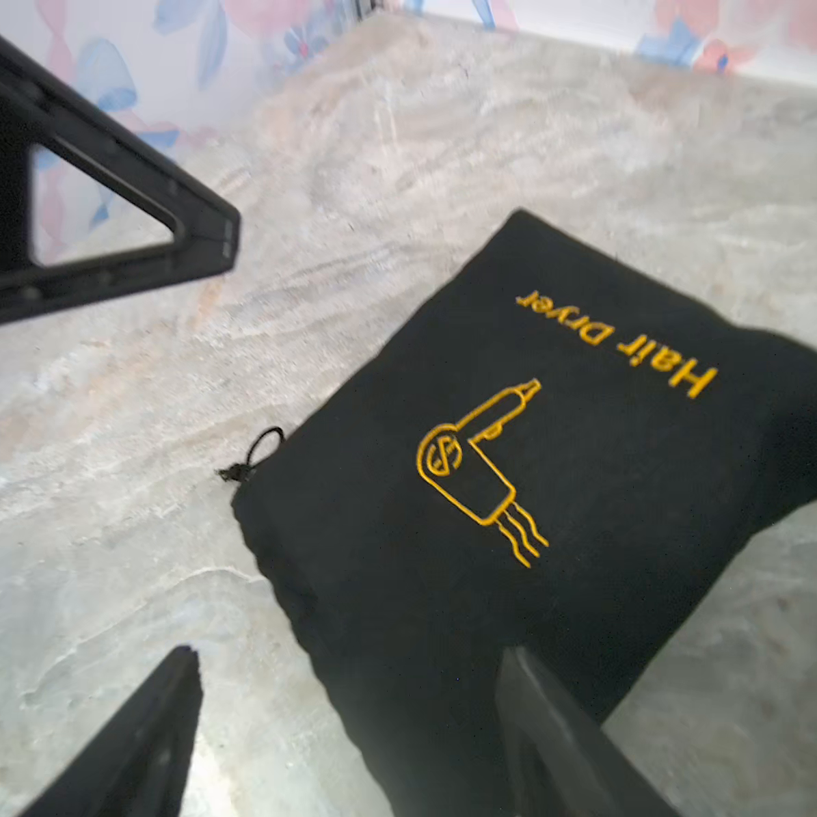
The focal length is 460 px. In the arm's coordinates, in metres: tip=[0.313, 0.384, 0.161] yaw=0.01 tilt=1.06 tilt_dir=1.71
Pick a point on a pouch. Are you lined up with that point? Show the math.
Pouch: pixel (545, 498)
Where the gripper would land if lowered straight down: (428, 709)
Gap right in the picture ≈ 0.067 m
Gap up in the picture ≈ 0.084 m
Picture right, in the arm's axes = (cos(yaw), sin(yaw)) = (cos(0.01), sin(0.01)) = (1.000, 0.010)
Picture up, in the arm's axes = (-sin(yaw), cos(yaw)) = (-0.010, 1.000)
Move = gap right · picture right + gap up · picture up = 0.067 · (1.000, 0.010) + 0.084 · (-0.010, 1.000) = (0.066, 0.085) m
New position = tip + move = (0.313, 0.384) + (0.066, 0.085) = (0.379, 0.469) m
Distance to move = √(0.066² + 0.085²) = 0.108 m
Lined up (within 0.02 m)? 0.108 ≥ 0.02, so no
